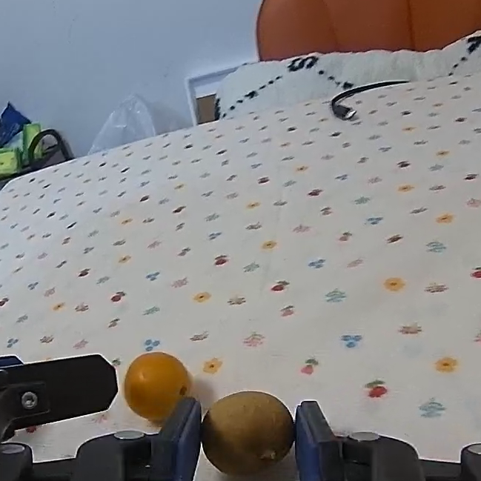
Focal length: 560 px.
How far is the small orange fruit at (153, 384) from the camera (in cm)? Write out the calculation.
True size ~ 2.4 cm
Opposite edges: (131, 410), (177, 359)
Apparent size = sqrt((177 - 131)**2 + (410 - 359)**2) = 69 px
Distance from the camera = focal length * true size / apparent size = 560 * 2.4 / 69 = 19.5 cm
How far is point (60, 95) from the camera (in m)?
1.742
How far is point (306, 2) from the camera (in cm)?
80.7
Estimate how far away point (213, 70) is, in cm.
163.8
